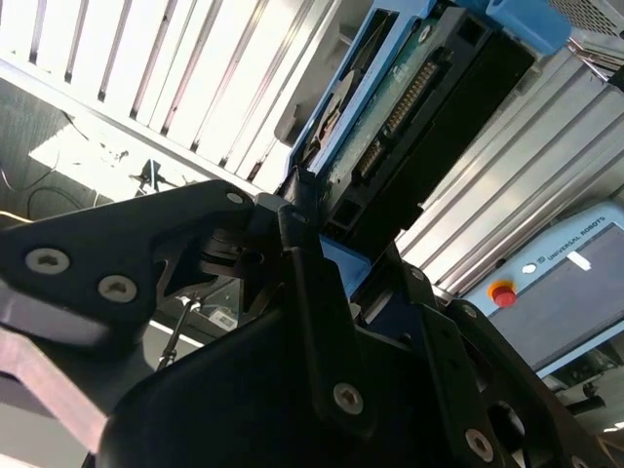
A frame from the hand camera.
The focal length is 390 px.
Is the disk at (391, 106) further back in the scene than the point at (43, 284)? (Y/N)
Y
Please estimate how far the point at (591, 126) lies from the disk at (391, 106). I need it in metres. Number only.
0.448
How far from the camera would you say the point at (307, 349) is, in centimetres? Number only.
7.1
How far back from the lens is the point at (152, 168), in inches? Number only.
54.8
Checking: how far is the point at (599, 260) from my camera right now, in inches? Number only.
19.9
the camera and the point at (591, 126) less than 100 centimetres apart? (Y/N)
Y
